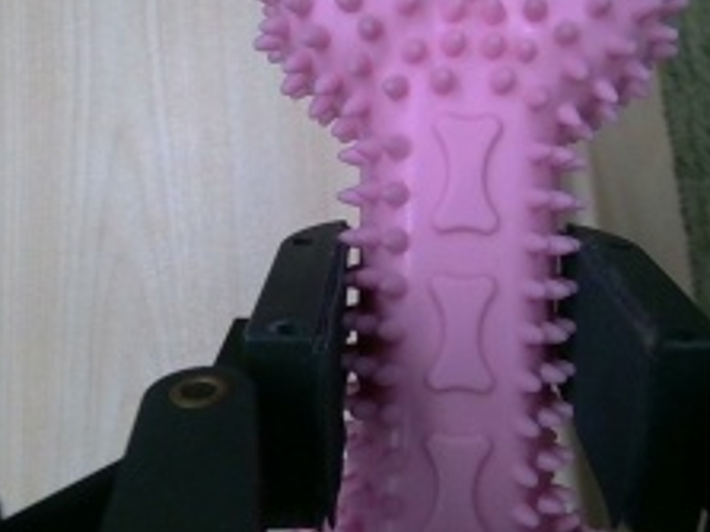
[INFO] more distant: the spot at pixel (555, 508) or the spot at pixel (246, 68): spot at pixel (246, 68)
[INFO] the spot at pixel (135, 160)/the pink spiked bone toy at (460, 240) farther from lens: spot at pixel (135, 160)
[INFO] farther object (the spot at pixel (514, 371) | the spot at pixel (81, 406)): spot at pixel (81, 406)
